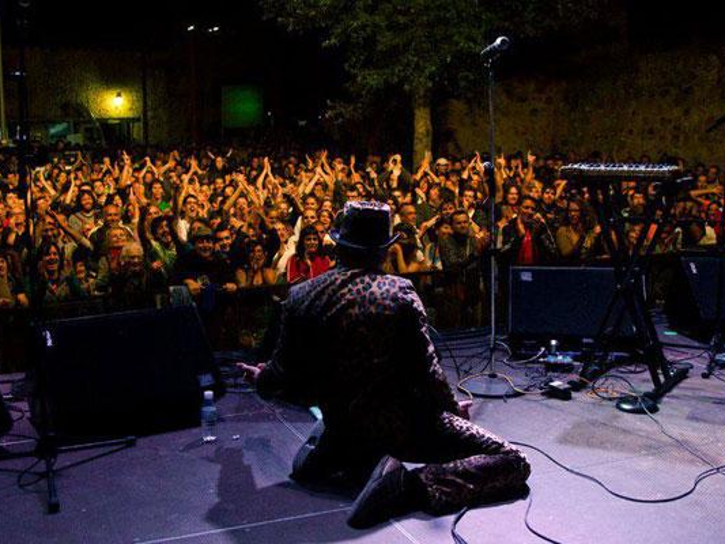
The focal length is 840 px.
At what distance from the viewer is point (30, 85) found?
26120 millimetres

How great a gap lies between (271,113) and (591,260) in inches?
887

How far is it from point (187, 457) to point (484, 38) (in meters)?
13.5

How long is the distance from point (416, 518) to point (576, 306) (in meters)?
3.22

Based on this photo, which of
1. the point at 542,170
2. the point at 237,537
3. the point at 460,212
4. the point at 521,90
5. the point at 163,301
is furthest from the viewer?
the point at 521,90

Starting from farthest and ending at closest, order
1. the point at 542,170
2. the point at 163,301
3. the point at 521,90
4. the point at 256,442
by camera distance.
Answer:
1. the point at 521,90
2. the point at 542,170
3. the point at 163,301
4. the point at 256,442

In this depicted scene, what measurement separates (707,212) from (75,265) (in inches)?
292

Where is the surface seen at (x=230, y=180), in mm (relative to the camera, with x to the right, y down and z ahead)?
(-1870, -1302, 11808)

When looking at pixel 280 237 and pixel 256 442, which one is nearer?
pixel 256 442

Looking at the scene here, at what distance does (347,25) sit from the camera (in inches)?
610

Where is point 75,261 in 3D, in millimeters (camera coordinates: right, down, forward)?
(-2661, -95, 7693)

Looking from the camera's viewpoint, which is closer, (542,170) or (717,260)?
(717,260)

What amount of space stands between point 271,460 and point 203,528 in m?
0.88

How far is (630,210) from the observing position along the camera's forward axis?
34.0ft

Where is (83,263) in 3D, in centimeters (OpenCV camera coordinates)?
(-252, -8, 750)

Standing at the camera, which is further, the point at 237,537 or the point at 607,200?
the point at 607,200

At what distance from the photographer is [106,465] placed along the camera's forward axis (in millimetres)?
4465

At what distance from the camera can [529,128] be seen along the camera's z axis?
20902 millimetres

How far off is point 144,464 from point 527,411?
240 centimetres

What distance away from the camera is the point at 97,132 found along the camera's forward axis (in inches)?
1073

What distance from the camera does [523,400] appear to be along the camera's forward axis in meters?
5.61

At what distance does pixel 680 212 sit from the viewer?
1030 cm

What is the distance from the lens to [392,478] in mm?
3732
